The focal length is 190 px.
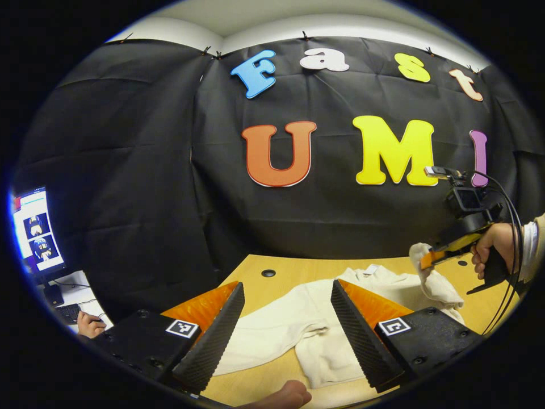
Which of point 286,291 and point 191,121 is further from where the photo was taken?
point 191,121

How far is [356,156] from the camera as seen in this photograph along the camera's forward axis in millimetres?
583

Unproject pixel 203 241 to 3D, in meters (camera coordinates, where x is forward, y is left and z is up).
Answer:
(0.860, 0.353, -0.207)

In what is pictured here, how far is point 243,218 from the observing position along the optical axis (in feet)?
2.54

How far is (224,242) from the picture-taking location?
86.7 centimetres

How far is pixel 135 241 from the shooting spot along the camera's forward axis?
24.61 inches

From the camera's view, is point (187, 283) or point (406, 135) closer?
point (406, 135)

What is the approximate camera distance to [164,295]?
692mm

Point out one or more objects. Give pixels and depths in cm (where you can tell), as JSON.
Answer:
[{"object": "monitor", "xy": [36, 230]}, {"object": "light wooden desk", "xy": [297, 267], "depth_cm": 65.0}]

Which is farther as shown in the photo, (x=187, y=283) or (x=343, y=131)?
(x=187, y=283)

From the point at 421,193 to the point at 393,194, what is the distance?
0.13 m

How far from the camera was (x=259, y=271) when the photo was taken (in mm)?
638

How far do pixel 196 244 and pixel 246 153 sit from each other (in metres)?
0.55

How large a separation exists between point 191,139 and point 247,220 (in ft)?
1.73

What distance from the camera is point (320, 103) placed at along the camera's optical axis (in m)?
0.60

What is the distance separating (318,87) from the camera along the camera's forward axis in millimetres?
592

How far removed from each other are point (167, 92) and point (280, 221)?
0.92 m

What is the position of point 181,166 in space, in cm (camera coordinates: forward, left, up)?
(76.7, 43.0, 20.5)
